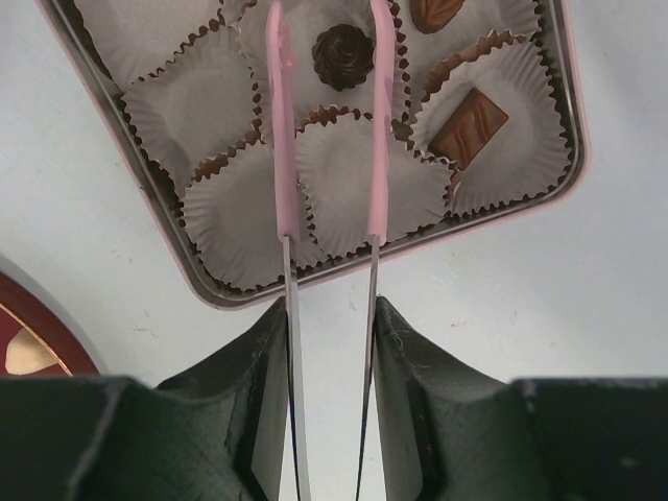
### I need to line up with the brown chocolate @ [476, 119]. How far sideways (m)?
For the brown chocolate @ [476, 119]: 0.067 m right.

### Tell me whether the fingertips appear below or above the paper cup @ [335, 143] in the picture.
In the picture, the fingertips are below the paper cup @ [335, 143].

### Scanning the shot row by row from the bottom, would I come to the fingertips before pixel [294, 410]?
No.

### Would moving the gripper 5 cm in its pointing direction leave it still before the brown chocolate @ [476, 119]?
Yes.

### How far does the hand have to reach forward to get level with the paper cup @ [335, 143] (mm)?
84 mm ahead.

